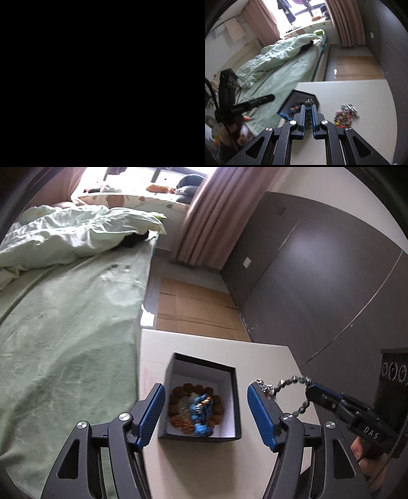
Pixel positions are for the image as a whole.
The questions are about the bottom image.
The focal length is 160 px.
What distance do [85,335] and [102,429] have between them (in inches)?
9.34

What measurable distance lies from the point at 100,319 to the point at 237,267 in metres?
1.446

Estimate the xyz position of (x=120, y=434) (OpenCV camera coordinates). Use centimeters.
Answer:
(-4.2, 4.5, 6.0)

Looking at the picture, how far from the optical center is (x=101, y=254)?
39.0 cm

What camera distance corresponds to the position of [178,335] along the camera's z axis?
32.2 cm

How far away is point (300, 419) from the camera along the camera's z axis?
0.310 metres

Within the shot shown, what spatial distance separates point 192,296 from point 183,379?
1.067 m

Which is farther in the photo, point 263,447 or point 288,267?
point 288,267

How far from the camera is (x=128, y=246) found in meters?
0.496

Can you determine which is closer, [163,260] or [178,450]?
[178,450]

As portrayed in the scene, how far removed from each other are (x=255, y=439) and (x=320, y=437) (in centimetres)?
22.6

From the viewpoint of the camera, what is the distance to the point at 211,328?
1.078m

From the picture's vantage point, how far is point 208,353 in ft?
1.070

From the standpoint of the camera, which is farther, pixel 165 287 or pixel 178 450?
pixel 165 287

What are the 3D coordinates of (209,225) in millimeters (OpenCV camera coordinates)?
(46, -1112, 1165)

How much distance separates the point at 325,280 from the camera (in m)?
0.610

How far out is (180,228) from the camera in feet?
3.890
